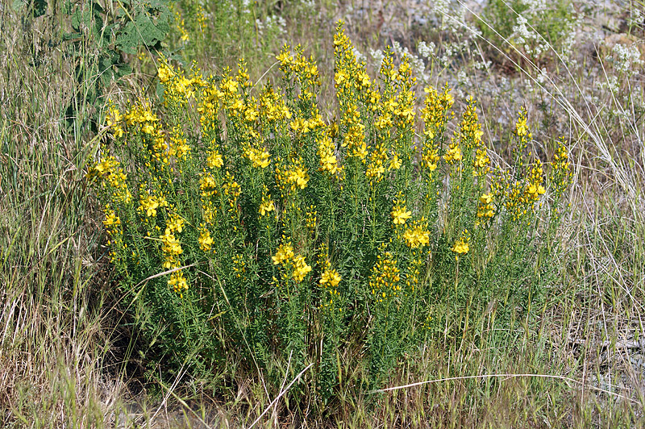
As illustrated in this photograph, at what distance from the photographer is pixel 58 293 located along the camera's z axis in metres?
3.15

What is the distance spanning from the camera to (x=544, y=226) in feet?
11.6

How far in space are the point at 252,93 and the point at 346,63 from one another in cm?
175

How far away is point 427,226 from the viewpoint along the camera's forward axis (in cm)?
294

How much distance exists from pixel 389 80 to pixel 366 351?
4.54 feet

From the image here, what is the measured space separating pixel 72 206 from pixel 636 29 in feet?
18.8

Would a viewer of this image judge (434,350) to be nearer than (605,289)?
Yes

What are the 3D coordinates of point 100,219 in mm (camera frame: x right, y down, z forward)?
(-1256, 30, 3465)

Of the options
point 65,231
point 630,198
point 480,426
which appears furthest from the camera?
point 630,198

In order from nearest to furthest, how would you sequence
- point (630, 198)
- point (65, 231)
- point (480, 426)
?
1. point (480, 426)
2. point (65, 231)
3. point (630, 198)

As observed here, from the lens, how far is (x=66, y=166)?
331cm

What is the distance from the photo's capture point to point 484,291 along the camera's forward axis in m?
3.05

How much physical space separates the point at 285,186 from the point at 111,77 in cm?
150

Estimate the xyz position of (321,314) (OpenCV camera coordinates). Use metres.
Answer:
(-0.01, 0.45, 2.77)

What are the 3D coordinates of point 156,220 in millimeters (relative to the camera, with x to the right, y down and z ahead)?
(-813, 30, 3006)

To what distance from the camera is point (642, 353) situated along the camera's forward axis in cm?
331

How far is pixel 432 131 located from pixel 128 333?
199 cm

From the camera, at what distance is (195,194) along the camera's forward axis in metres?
3.03

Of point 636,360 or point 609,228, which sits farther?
point 609,228

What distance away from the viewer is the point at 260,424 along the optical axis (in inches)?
113

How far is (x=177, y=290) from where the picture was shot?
2787 mm

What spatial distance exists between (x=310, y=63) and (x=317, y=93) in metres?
0.16
